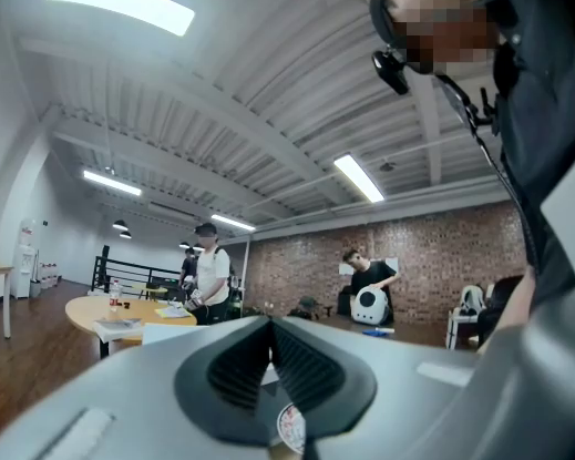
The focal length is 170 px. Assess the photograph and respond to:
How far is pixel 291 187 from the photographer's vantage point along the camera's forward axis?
133.07 inches

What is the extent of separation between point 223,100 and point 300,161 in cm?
125.9

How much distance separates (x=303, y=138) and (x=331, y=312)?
318.5 cm

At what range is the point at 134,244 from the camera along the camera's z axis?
148.82 inches

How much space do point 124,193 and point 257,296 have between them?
486.4 cm

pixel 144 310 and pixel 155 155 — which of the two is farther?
pixel 155 155

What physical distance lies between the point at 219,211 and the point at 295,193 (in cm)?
248.7

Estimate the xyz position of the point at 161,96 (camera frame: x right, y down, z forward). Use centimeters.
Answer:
(-141.6, -159.1, 132.4)

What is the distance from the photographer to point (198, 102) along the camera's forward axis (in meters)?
1.252

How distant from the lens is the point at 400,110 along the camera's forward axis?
150.7 cm

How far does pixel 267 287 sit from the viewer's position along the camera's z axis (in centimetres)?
451.5

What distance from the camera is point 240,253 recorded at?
548.1cm

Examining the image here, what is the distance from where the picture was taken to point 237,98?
1521mm

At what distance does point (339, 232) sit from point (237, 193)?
2312mm

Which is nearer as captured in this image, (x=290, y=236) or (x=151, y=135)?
(x=151, y=135)

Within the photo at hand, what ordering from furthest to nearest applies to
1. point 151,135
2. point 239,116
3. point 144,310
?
1. point 151,135
2. point 239,116
3. point 144,310

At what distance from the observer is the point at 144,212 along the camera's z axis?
3.918m

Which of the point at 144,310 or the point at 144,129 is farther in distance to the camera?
the point at 144,129

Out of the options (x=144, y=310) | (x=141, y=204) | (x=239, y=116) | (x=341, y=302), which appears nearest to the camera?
(x=144, y=310)

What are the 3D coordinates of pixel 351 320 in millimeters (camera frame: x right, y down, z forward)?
(719, 980, 1651)

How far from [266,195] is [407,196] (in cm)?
277.1

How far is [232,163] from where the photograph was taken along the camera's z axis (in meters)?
2.662

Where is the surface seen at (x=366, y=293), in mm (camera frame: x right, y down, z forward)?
(836, 653, 1634)
